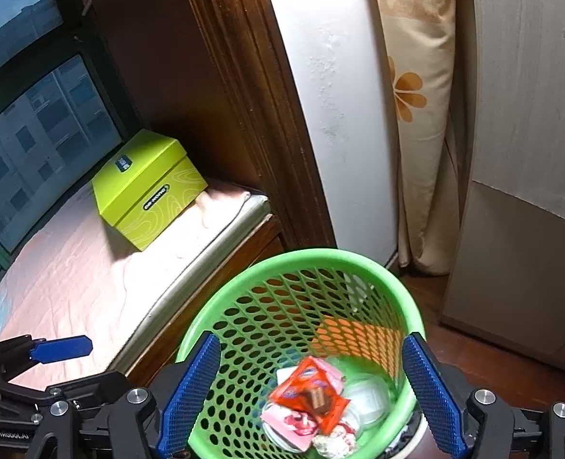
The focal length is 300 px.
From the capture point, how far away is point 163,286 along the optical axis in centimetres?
31.9

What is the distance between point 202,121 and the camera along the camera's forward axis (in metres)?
0.36

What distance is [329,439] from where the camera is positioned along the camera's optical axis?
29.8 centimetres

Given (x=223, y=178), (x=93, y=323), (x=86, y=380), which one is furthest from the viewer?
(x=223, y=178)

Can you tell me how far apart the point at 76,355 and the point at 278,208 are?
30.5 centimetres

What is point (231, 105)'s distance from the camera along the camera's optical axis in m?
0.30

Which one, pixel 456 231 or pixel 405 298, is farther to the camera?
pixel 456 231

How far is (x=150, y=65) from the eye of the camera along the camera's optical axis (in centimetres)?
34.2

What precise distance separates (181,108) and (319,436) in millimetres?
475

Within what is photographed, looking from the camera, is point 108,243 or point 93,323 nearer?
point 93,323

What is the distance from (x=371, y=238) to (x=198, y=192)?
0.45 meters

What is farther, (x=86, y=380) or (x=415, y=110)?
(x=415, y=110)

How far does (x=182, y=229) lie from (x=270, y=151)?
0.505 feet

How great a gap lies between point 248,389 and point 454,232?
69.7cm

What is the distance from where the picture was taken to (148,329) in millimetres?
302

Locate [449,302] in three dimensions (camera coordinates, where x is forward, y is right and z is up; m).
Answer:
(0.644, 0.419, -0.179)

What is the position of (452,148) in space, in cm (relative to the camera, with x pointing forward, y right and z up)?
(58.7, 38.5, 19.7)

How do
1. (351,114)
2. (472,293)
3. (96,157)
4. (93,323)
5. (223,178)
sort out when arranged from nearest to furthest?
(93,323)
(223,178)
(351,114)
(472,293)
(96,157)

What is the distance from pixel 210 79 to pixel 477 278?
0.60m

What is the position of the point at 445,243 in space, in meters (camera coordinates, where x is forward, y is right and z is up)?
(0.760, 0.467, -0.032)

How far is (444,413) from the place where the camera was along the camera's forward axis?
0.06 m

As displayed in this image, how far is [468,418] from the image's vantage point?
0.06 m

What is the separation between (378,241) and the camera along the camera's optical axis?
73.2 centimetres
